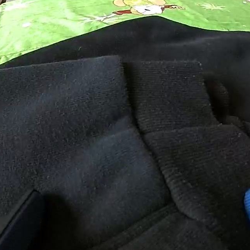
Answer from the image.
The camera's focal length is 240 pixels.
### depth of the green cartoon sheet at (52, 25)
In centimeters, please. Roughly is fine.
31 cm.

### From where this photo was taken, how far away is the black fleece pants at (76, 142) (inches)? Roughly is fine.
5 in.

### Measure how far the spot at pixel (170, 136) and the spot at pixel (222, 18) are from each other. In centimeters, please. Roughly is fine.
34 cm.

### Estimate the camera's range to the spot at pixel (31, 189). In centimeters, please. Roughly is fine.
10 cm.

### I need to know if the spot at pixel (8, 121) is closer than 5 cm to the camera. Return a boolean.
False

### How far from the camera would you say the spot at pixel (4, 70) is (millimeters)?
150 mm.

